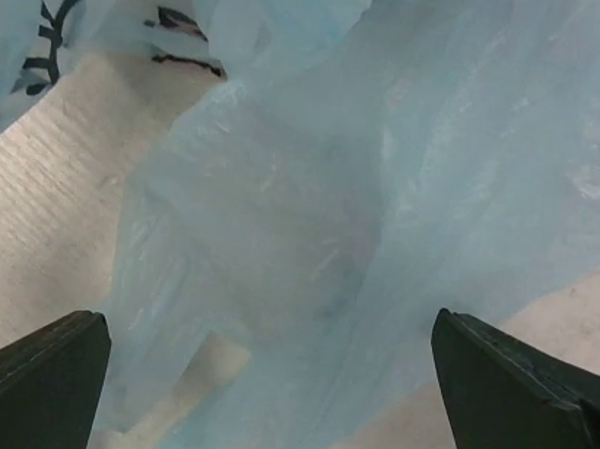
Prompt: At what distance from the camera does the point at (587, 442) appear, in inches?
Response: Roughly 3.1 inches.

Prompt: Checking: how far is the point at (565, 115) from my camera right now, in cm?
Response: Roughly 19.3 centimeters.

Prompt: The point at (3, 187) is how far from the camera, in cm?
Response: Roughly 19.3 centimeters.

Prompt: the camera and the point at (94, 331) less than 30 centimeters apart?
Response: Yep.

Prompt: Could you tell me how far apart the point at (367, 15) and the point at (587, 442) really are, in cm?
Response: Roughly 15.0 centimeters.

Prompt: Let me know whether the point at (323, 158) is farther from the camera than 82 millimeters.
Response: Yep.

